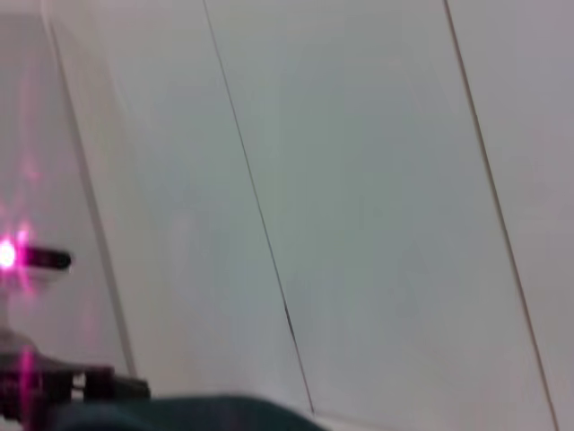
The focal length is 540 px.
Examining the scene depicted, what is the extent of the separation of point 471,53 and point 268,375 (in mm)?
584

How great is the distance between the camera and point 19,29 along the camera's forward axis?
1508 mm

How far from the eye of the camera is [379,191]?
59.2 cm

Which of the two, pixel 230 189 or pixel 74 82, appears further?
pixel 74 82

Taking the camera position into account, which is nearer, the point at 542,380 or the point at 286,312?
the point at 542,380

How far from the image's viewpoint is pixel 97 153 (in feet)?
4.25

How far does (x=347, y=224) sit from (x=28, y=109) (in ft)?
3.86

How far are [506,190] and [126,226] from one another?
3.109 feet

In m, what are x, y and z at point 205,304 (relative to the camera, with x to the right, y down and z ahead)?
(-0.159, 0.159, 0.989)

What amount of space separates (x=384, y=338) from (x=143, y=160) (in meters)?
0.66

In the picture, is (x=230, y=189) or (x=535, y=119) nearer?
(x=535, y=119)

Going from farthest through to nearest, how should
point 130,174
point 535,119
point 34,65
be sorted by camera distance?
point 34,65, point 130,174, point 535,119

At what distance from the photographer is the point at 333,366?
0.72 metres

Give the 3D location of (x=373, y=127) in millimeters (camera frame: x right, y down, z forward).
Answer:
(86, -97, 580)

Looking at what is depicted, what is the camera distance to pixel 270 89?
71.2 cm

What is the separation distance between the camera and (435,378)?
58.6 centimetres

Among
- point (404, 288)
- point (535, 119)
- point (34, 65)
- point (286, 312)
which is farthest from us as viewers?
point (34, 65)

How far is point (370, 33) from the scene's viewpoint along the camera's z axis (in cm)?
55.6

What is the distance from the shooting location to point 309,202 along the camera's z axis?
2.273ft

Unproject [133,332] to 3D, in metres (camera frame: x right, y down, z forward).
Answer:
(-0.390, 0.280, 1.330)

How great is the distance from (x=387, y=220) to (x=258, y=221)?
258 millimetres

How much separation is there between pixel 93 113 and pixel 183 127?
437mm

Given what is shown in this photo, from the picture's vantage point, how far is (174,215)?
3.343 feet
